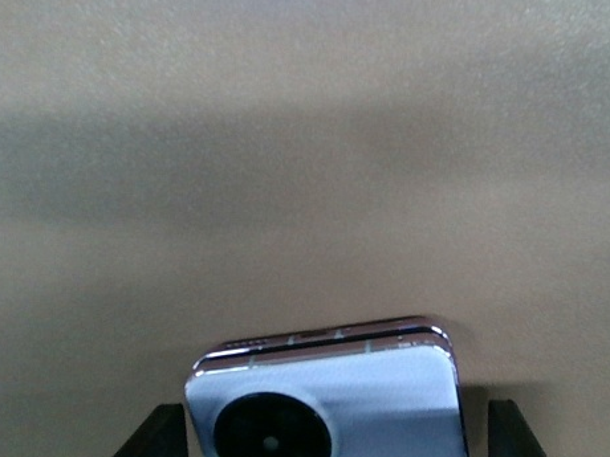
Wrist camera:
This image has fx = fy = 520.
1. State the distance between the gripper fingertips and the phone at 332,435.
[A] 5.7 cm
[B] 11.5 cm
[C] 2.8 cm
C
